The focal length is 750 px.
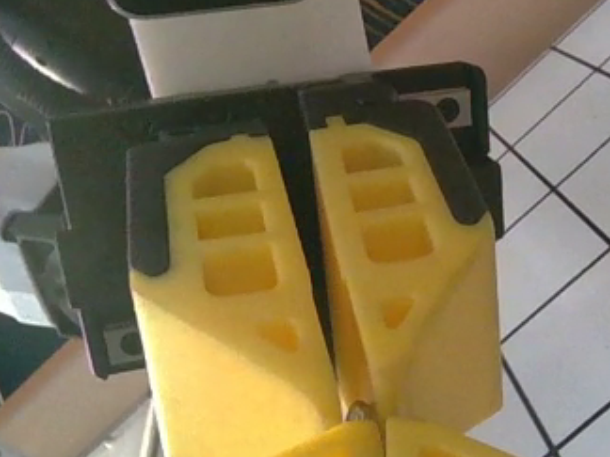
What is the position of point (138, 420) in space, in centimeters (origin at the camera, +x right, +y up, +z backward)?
(-18.4, -21.3, -86.0)

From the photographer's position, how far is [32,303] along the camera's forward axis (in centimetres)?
29.3

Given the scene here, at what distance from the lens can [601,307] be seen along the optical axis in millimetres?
433

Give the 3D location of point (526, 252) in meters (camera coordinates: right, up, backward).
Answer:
(0.159, -0.017, -0.525)

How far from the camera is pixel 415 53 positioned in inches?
29.91

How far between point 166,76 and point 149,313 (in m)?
0.06

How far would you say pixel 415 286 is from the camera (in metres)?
0.10

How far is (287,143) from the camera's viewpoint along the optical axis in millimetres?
158

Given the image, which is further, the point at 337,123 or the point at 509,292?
the point at 509,292

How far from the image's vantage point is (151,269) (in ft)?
0.36

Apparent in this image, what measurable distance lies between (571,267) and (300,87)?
37.2 cm

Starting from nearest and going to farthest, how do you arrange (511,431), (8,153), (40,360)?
(8,153) < (511,431) < (40,360)

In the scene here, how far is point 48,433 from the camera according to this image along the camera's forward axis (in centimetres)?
91.7

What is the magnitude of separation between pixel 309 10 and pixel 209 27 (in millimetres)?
21

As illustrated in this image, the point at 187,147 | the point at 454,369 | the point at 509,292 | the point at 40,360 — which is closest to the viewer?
the point at 454,369

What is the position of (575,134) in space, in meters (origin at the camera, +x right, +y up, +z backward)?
(0.216, 0.075, -0.575)

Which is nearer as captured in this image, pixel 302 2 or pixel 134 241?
pixel 134 241

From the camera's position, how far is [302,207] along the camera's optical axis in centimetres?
16.3

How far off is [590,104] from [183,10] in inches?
20.29

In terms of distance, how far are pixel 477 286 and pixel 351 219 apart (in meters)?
0.02

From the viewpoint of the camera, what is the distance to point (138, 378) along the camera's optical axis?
89.4 centimetres

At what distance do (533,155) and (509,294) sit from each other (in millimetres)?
150

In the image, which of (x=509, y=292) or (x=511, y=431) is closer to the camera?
(x=511, y=431)
